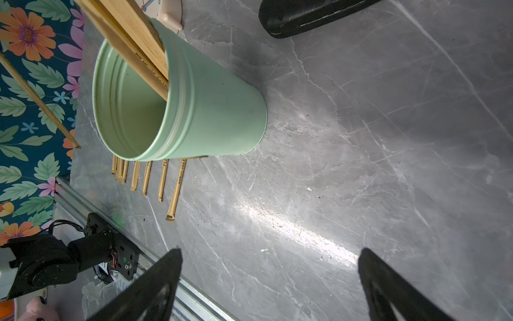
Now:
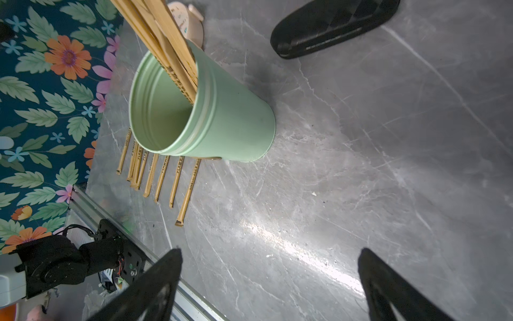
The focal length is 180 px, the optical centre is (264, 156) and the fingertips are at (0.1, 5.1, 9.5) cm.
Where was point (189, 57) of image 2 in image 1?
[155, 45]
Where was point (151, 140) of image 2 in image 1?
[124, 141]
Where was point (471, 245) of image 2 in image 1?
[469, 241]
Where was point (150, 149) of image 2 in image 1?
[123, 156]
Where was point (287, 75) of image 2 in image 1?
[279, 57]
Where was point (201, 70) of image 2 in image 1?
[173, 59]
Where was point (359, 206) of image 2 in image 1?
[356, 202]
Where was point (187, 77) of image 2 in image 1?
[152, 72]
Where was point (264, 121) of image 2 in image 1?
[254, 111]
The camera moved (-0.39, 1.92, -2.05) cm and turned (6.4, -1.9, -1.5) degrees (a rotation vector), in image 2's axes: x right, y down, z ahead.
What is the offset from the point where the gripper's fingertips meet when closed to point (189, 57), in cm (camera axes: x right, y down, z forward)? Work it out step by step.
In image 1: (155, 45)
Lens distortion: small
Without the rotation = (155, 45) rotated by (-6.4, 1.9, 1.5) degrees = (172, 70)
Disparity in x = 172 - 189 = -17 px
Pixels from centre = 172 - 264 = -92 px
Depth = (focal length * move right - pixels from centre * move ahead) / disparity = (180 * (-0.39) - (-92) * (-2.05)) / (-17) = (-70.2 - 188.6) / (-17) = -258.8 / (-17) = 15.2 cm
Right of the camera ≈ -6.4 cm
Down from the camera ≈ -7.8 cm
Offset = (right, down, depth) - fingertips = (-6.4, -7.8, 15.2) - (0.1, 5.1, 9.5) = (-6.5, -12.9, 5.7) cm
Between the fingers? no
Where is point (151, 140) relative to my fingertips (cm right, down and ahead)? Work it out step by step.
In image 1: (124, 141)
Lens distortion: small
Without the rotation = (124, 141) rotated by (-6.4, 1.9, 1.5) degrees = (134, 158)
Disparity in y = 158 - 140 = 18 px
Pixels from centre = 158 - 156 = 2 px
Depth = (focal length * move down - pixels from centre * move ahead) / disparity = (180 * 1.92 - 2 * (-2.05)) / 18 = (345.6 - (-4.1)) / 18 = 349.7 / 18 = 19.4 cm
Right of the camera ≈ -12.3 cm
Down from the camera ≈ -1.6 cm
Offset = (right, down, depth) - fingertips = (-12.3, -1.6, 19.4) - (0.1, 5.1, 9.5) = (-12.4, -6.7, 9.9) cm
Between the fingers? no
